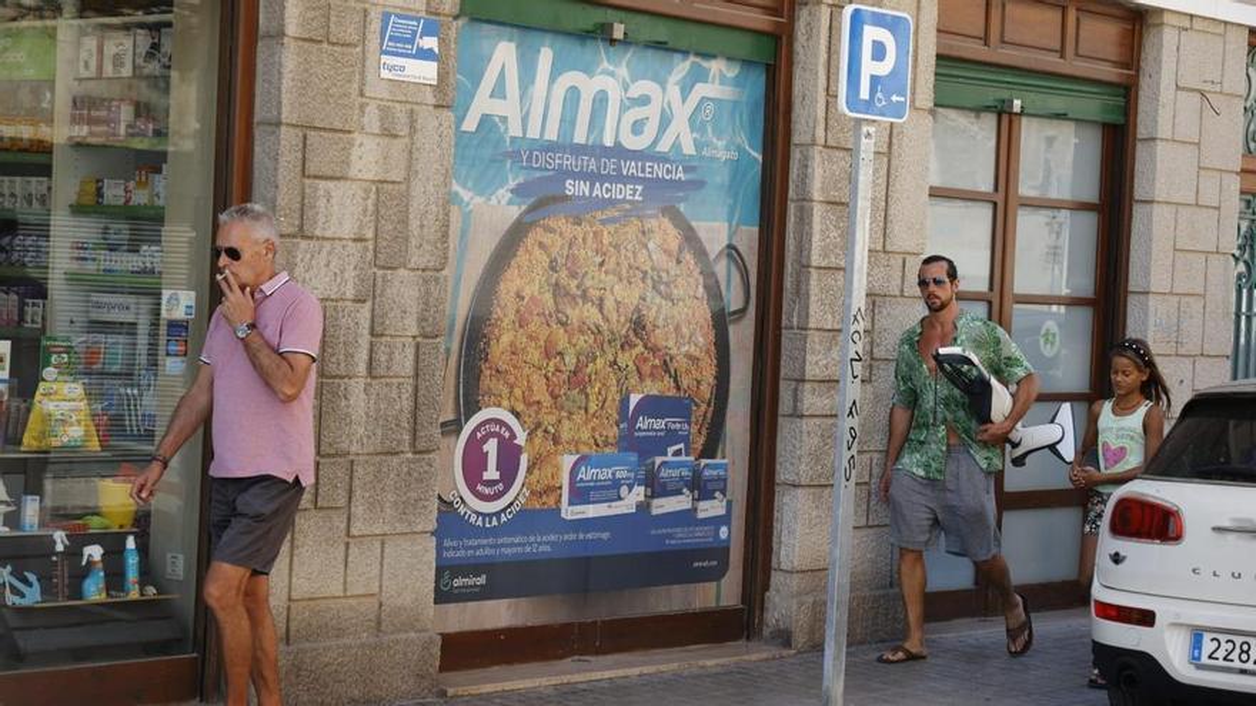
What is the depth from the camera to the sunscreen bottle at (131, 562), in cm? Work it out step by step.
Edge pixels: (130, 534), (131, 597)
Real size across the view ≈ 26.1 cm
Apparent size = sqrt((131 - 130)^2 + (597 - 534)^2) = 63 px
Focal length ≈ 2010 px
Distance = focal length * real size / apparent size = 2010 * 26.1 / 63 = 832.7 cm
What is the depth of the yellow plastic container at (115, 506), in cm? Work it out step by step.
Edge pixels: (117, 477), (117, 528)
Real size across the view ≈ 20.9 cm
Apparent size = 528 - 477 = 51 px
Distance = focal length * real size / apparent size = 2010 * 20.9 / 51 = 823.7 cm
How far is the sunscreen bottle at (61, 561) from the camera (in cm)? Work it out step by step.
Edge pixels: (60, 530), (60, 601)
Real size across the view ≈ 28.3 cm
Apparent size = 601 - 530 = 71 px
Distance = focal length * real size / apparent size = 2010 * 28.3 / 71 = 801.2 cm
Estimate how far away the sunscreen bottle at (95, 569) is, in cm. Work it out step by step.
Edge pixels: (90, 545), (94, 600)
Real size across the view ≈ 22.5 cm
Apparent size = sqrt((94 - 90)^2 + (600 - 545)^2) = 55 px
Distance = focal length * real size / apparent size = 2010 * 22.5 / 55 = 822.3 cm
